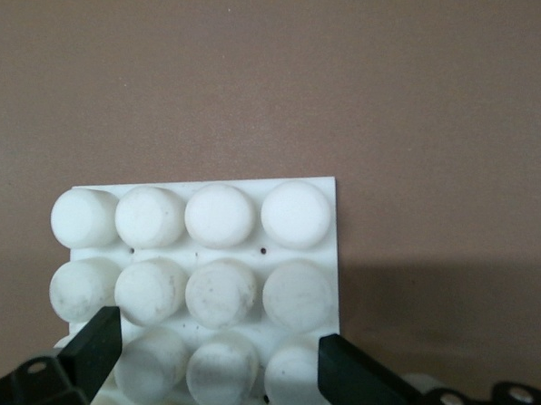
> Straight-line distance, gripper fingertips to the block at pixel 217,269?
About 1.5 inches.
